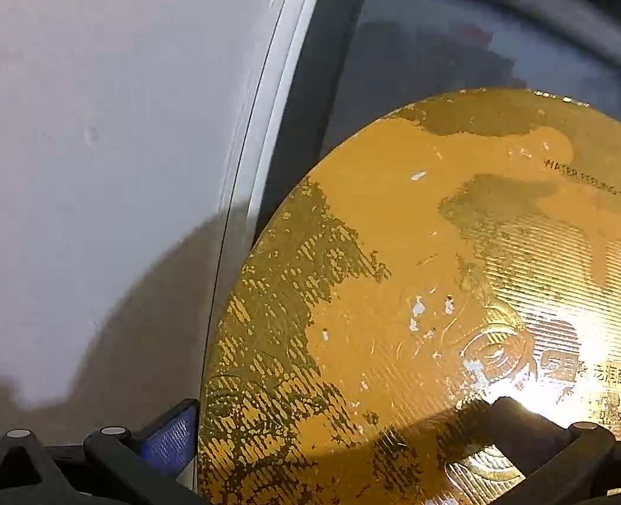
For this image, determine the depth of the surface at (452, 54).
Answer: 0.410 m
The surface at (212, 175) — depth?
Answer: 0.282 m
Tell me which of the surface at (569, 89) and the spot located at (53, 117) is more distant from the lens.
Answer: The surface at (569, 89)
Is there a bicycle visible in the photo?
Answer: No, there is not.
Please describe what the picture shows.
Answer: The picture shows a large, round-edged golden object with a worn, partly peeled metallic surface, next to a pale panel, with dark gripper fingers at the bottom edge.
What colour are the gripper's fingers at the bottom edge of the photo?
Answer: Black.
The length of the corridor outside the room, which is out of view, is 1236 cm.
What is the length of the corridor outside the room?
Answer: 1236 cm.
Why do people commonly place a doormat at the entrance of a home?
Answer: People use a doormat so that dirt and moisture can be wiped from shoes before entering.
